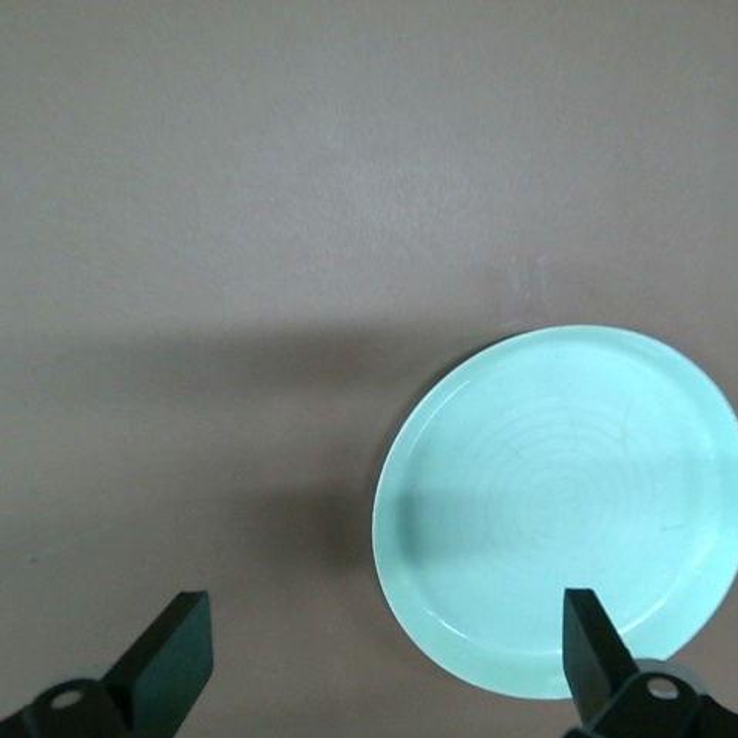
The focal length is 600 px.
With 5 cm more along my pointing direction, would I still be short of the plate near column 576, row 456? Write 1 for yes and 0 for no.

1

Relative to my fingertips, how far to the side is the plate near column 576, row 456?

right by 0.08 m

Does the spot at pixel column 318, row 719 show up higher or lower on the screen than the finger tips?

lower

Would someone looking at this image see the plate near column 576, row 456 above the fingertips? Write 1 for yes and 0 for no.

1

